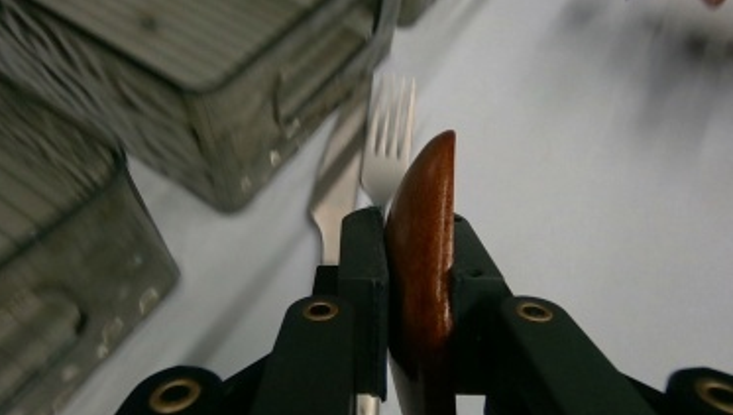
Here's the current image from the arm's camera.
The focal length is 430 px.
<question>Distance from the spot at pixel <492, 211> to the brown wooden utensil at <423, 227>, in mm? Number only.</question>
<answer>147</answer>
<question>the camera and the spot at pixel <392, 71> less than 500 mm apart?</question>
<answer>yep</answer>
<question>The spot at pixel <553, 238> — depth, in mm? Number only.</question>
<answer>214</answer>
